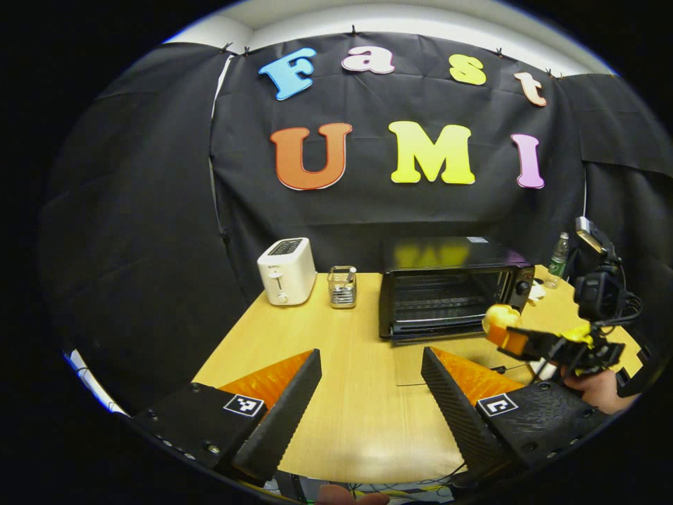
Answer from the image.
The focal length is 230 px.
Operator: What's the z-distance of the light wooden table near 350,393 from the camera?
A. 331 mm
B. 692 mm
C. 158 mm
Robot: A
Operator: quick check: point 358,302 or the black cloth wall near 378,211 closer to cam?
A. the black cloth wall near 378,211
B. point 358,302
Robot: B
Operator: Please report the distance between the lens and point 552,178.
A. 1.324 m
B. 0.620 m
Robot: B
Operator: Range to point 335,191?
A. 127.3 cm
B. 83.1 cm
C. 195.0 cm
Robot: B
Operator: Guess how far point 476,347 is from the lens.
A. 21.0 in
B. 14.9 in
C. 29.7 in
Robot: B
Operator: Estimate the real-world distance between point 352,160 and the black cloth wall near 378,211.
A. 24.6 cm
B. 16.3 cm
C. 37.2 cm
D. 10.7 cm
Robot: A
